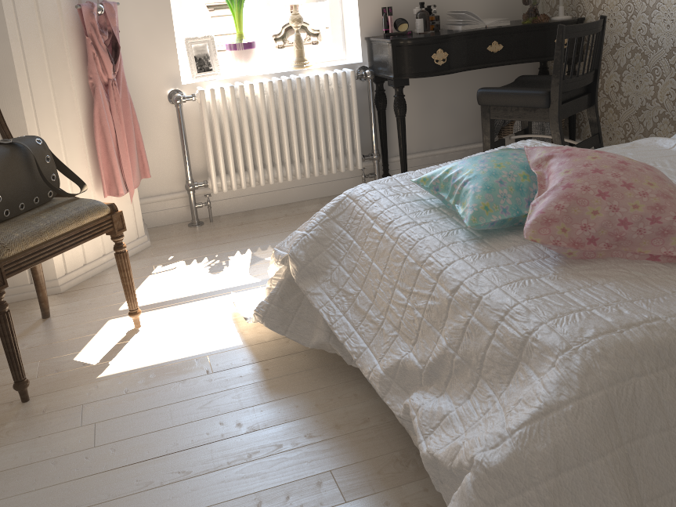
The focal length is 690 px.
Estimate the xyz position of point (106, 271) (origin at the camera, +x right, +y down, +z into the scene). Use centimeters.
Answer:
(-99, 8, 298)

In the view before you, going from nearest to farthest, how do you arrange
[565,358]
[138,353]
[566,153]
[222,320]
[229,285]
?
[565,358], [566,153], [138,353], [222,320], [229,285]

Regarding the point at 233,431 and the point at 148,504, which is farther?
the point at 233,431

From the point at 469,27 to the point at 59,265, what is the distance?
223 centimetres

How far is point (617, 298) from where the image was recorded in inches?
48.0

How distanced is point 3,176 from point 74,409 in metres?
0.71

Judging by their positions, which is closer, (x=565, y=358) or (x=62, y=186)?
(x=565, y=358)

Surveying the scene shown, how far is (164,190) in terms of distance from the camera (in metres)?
3.46

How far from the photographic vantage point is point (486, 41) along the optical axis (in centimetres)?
335

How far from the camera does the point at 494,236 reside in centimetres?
157

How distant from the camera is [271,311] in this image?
2.07 m

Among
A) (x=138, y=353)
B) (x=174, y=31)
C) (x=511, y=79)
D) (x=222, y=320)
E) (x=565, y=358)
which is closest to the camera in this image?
(x=565, y=358)

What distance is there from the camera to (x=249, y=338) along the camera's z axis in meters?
2.31

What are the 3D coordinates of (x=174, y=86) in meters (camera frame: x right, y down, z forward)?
(-0.80, -0.81, 3.31)

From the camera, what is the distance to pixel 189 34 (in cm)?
349

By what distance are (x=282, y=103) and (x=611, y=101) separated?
1675 millimetres

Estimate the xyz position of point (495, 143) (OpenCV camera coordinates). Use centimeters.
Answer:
(73, -51, 319)

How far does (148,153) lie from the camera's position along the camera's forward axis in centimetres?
338

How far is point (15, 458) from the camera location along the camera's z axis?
1.82m

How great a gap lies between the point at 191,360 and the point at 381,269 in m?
0.79

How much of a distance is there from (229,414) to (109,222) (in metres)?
0.79

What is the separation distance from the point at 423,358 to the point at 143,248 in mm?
2051

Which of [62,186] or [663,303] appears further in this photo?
[62,186]
